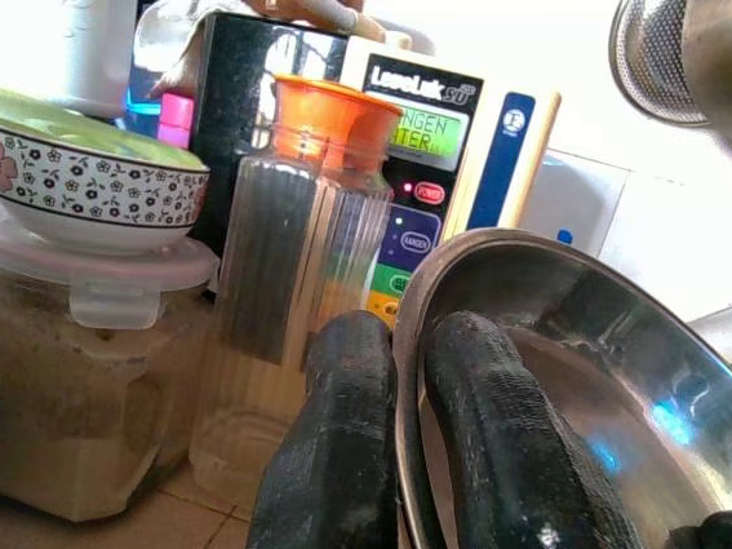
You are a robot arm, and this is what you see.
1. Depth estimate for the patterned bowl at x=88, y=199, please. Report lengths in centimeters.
22.6 cm, roughly.
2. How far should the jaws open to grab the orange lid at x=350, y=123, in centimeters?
Looks like 3.6 cm.
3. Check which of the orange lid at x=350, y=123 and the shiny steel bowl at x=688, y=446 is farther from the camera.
The orange lid is the more distant one.
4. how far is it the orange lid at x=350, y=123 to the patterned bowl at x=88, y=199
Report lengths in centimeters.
Looks like 12.8 cm.
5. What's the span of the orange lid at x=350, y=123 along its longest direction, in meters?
Somewhere around 0.059 m.
